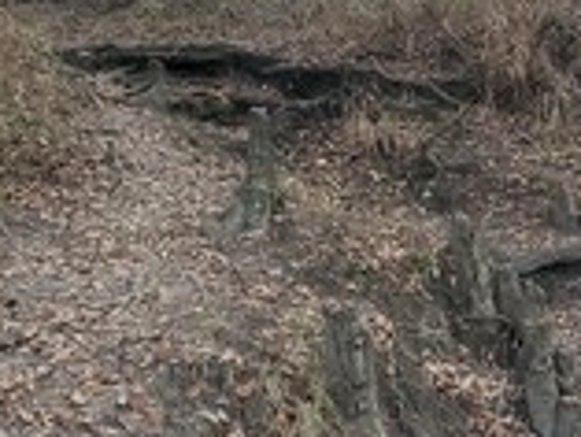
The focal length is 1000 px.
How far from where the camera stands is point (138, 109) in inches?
351

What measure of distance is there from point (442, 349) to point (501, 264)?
106 centimetres

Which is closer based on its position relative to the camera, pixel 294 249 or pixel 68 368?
pixel 68 368

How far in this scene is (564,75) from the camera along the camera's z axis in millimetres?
9362

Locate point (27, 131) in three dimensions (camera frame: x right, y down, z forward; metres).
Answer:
(-1.72, -0.58, 6.62)

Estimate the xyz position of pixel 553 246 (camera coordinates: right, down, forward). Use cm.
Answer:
(203, 21, 767)

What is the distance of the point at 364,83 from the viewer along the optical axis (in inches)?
373

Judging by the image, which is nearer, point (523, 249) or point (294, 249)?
point (294, 249)

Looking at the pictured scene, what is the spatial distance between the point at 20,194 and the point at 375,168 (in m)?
3.61

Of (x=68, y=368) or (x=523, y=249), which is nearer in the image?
(x=68, y=368)

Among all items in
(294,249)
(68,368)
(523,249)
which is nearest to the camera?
(68,368)

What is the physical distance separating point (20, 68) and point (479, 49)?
439 cm

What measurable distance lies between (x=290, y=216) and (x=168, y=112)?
2.60 metres

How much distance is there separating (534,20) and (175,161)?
13.0 ft

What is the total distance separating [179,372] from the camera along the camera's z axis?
14.3 feet

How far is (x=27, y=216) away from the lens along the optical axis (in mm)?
5832

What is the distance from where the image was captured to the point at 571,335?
7.18 meters

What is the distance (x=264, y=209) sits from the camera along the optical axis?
667 cm

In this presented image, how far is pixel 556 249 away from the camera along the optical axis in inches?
300

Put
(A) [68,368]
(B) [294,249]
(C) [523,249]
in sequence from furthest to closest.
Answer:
(C) [523,249] → (B) [294,249] → (A) [68,368]

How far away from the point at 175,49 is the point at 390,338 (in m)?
5.35

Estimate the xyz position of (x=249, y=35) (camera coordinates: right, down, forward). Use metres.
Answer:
(-0.44, -2.03, 10.98)

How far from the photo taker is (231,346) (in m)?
4.63
